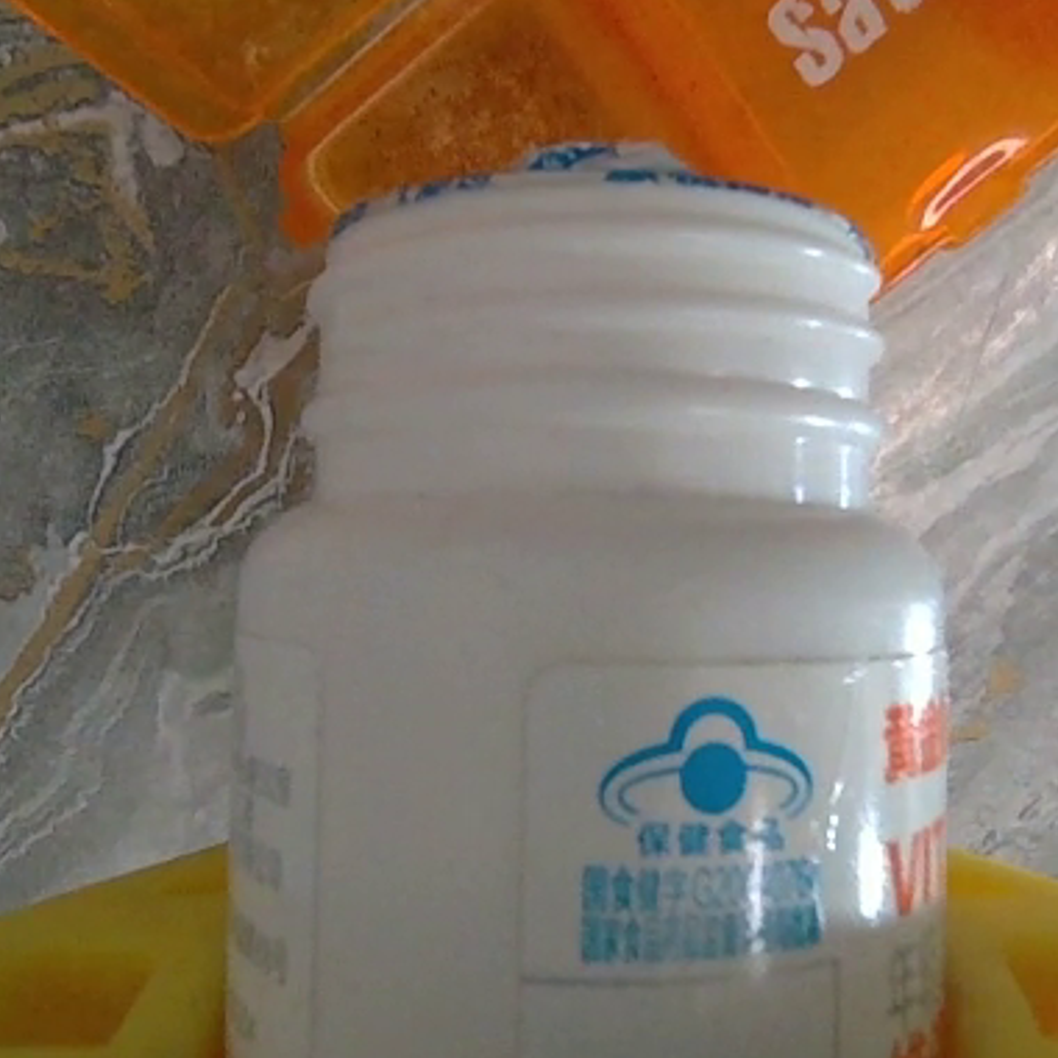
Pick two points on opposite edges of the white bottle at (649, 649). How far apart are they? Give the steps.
Actual size ≈ 4.0 cm
Edges: (240, 644), (942, 654)
Size in pixels = √((942 - 240)² + (654 - 644)²) = 702 px
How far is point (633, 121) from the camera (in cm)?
8.5
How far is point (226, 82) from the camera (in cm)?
7.2
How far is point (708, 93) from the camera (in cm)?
8.2
